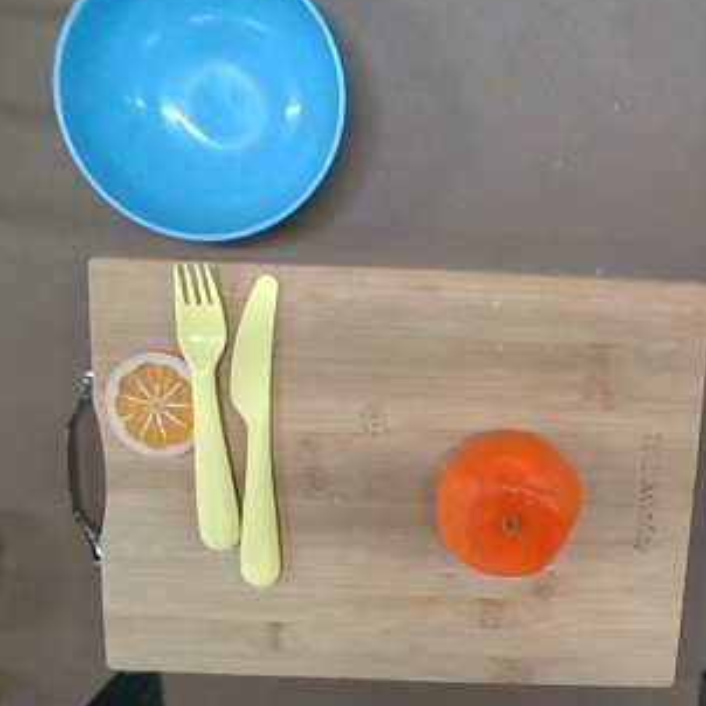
How wide should I open the fingers to get around the orange located at x=508, y=489, in m? Return JSON. Answer: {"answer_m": 0.072}
I'd like to know the distance between the orange located at x=508, y=489 and the cutting board located at x=398, y=361. Answer in m. Return JSON. Answer: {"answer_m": 0.095}
what is distance of the orange located at x=508, y=489 to the camera
Answer in m. Return JSON. Answer: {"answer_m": 0.443}
Find the depth of the cutting board located at x=398, y=361. Answer in m. Return JSON. Answer: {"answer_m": 0.485}
